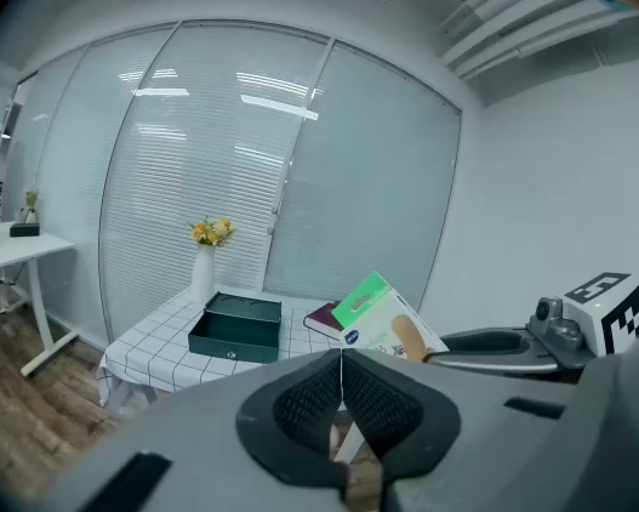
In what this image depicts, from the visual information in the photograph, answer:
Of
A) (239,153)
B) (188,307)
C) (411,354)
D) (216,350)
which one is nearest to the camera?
(411,354)

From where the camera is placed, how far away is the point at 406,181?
1.01 metres

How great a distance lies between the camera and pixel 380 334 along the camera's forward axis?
14.5 cm

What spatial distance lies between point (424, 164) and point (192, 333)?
142.5 cm

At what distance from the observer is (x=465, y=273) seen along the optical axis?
2.985ft

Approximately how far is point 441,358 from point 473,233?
1160 mm

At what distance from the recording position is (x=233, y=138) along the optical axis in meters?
0.83

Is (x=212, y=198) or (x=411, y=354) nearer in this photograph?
(x=411, y=354)

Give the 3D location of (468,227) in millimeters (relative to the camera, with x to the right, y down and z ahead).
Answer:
(925, -187, 926)

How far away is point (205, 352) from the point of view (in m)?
0.41

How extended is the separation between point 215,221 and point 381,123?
1047mm

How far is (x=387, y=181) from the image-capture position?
0.99 meters

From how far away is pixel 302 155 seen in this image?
0.91 m

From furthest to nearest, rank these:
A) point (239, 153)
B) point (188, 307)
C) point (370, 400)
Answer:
point (239, 153)
point (188, 307)
point (370, 400)

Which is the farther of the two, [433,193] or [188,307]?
[433,193]

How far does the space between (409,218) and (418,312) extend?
681 millimetres

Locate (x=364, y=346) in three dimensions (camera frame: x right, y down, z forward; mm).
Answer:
(39, 81, 148)

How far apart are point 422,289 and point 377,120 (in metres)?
1.15

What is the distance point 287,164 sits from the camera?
89.2cm

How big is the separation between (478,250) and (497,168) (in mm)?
536

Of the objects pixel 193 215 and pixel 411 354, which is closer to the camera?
pixel 411 354

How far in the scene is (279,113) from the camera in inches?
33.23

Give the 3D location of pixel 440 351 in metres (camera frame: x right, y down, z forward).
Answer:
(0.101, 0.081, 0.124)
